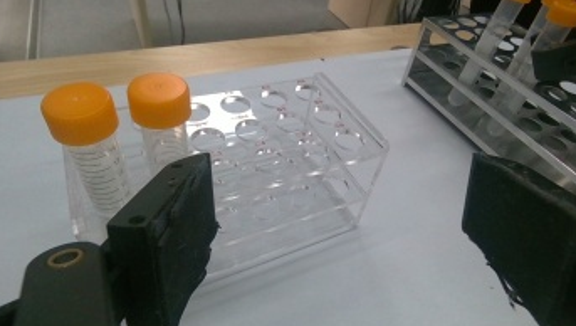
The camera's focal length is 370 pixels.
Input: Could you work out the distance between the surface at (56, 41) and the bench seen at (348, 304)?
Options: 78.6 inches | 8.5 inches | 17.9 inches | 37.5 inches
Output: 78.6 inches
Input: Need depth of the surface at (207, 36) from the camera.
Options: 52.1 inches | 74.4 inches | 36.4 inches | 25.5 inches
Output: 74.4 inches
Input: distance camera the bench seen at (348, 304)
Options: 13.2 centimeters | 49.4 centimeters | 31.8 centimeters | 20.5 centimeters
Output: 20.5 centimeters
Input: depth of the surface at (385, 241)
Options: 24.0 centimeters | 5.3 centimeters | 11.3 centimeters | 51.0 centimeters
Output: 24.0 centimeters
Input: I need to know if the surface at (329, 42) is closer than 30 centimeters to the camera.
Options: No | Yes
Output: No
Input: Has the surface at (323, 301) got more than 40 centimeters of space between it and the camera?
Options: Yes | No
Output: No
